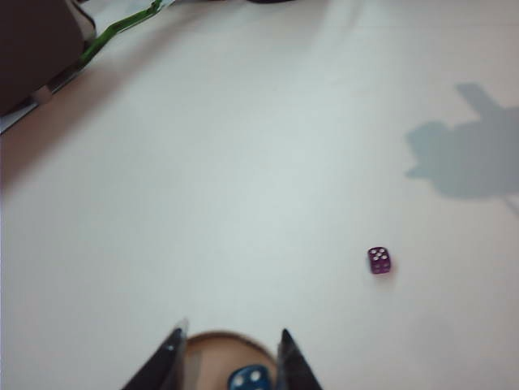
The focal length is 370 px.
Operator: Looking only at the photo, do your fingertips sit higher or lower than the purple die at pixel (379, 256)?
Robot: lower
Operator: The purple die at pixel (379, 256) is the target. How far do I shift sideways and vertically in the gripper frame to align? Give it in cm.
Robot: right 7.6 cm, down 6.0 cm
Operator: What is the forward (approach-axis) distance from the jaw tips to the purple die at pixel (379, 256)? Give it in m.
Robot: approximately 0.113 m
